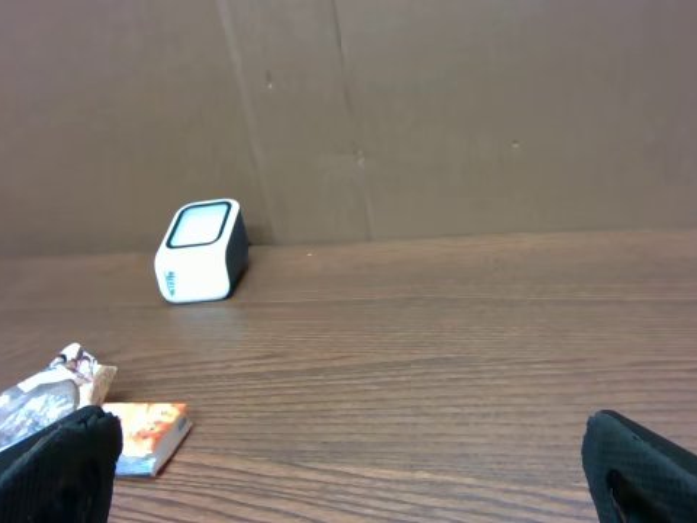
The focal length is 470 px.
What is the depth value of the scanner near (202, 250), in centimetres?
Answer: 55.5
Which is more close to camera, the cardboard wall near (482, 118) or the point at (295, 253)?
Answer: cardboard wall near (482, 118)
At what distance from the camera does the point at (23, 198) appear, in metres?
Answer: 0.818
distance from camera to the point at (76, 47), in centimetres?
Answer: 65.2
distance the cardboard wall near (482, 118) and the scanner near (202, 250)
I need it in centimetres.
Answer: 36.4
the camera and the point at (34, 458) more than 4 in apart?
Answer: No.
